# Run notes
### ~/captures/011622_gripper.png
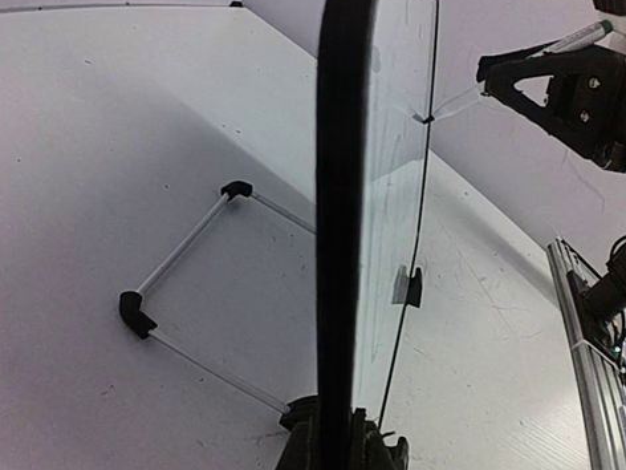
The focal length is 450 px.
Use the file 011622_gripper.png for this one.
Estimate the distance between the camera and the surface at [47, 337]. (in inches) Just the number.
7.1
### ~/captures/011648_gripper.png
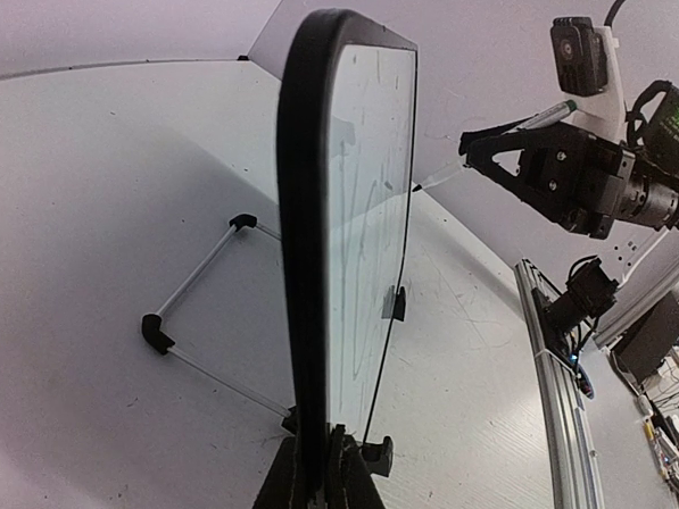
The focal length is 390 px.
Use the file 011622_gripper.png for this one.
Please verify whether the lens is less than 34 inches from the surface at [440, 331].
yes
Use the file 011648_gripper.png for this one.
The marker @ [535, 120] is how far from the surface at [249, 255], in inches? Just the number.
9.5
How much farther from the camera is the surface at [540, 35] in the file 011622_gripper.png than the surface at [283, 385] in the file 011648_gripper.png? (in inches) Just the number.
15.2
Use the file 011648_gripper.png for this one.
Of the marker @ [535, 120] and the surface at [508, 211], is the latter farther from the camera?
yes
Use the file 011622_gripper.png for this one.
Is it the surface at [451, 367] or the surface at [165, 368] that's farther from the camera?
surface at [451, 367]
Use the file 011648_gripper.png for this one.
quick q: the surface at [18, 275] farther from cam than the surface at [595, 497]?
no
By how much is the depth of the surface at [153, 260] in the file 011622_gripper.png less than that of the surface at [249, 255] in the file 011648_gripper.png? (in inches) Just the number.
2.3
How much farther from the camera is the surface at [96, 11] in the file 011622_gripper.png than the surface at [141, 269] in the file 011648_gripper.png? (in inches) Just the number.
7.4
